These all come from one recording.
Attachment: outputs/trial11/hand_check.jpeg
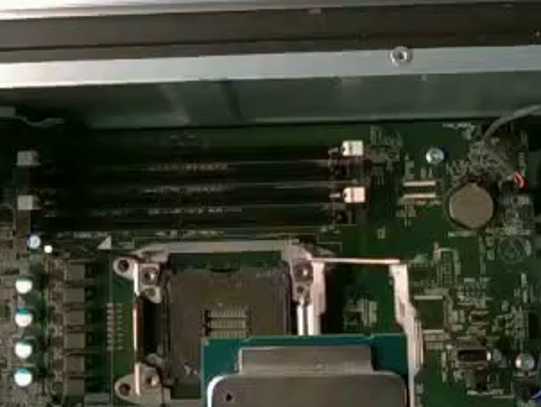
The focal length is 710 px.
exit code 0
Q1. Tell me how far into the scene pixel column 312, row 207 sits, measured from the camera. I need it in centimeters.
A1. 33.0

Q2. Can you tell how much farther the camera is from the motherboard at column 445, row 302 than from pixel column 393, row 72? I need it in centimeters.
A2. 14.6

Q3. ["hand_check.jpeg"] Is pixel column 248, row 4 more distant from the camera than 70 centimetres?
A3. Nope.

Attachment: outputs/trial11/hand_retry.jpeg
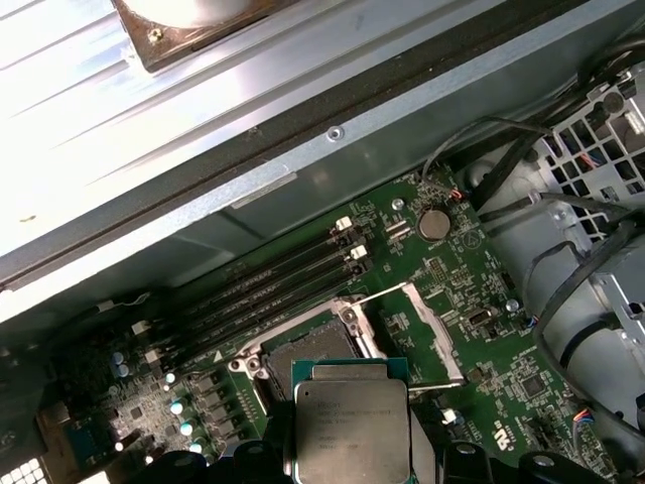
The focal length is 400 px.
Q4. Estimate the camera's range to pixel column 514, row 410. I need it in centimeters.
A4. 25.7

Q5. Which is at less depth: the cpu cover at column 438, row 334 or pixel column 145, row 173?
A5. cpu cover at column 438, row 334

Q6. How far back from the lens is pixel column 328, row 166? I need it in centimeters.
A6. 17.3

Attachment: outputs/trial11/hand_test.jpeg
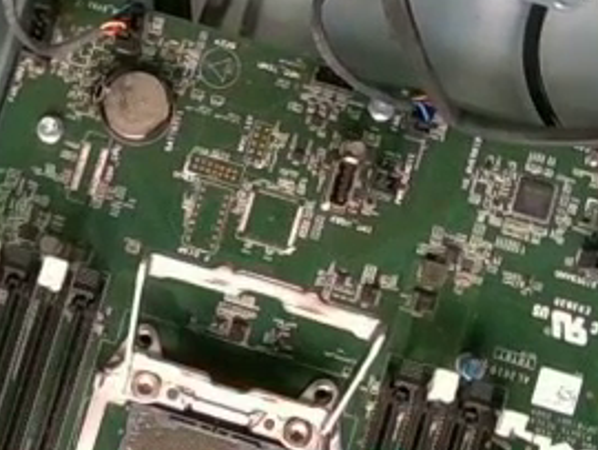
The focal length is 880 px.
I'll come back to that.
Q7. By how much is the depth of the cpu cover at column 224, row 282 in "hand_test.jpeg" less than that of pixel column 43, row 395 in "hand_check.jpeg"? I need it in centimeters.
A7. 6.8

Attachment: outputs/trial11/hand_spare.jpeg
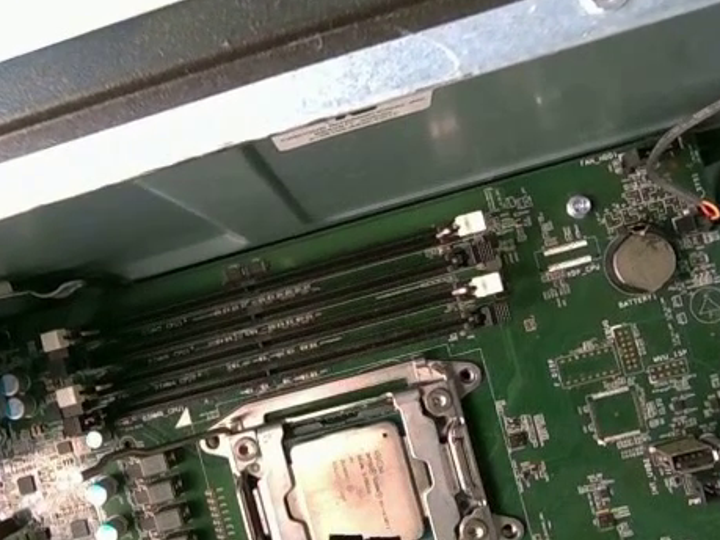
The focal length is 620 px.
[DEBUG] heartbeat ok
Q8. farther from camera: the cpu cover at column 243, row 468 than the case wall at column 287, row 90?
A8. Yep.

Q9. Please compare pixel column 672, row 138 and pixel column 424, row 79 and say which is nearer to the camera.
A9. pixel column 424, row 79

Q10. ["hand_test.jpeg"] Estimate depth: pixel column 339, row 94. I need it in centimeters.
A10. 26.8

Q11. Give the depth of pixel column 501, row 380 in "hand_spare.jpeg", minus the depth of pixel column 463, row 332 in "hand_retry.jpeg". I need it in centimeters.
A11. -4.5

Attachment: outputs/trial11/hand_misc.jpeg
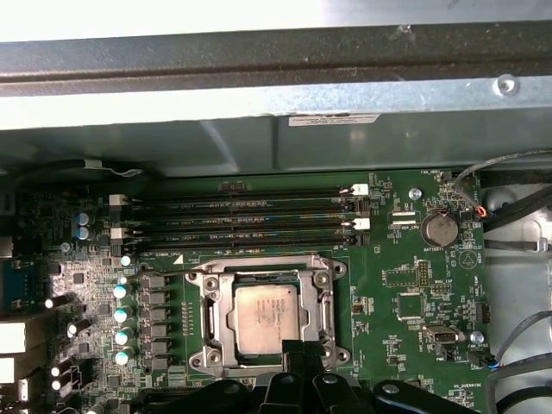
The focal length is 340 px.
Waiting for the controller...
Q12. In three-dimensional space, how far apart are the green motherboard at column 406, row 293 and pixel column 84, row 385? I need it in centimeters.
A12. 21.2

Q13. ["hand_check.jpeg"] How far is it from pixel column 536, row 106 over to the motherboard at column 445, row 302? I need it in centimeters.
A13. 9.7

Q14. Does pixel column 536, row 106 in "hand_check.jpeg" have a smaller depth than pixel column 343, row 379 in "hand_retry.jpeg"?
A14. Nope.

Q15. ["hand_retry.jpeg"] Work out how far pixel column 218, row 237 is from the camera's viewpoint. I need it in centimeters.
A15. 20.3

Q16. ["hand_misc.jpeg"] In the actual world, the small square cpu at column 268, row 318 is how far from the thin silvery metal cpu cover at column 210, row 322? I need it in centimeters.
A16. 3.8

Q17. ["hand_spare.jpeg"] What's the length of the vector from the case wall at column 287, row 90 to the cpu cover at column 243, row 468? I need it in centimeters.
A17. 17.0

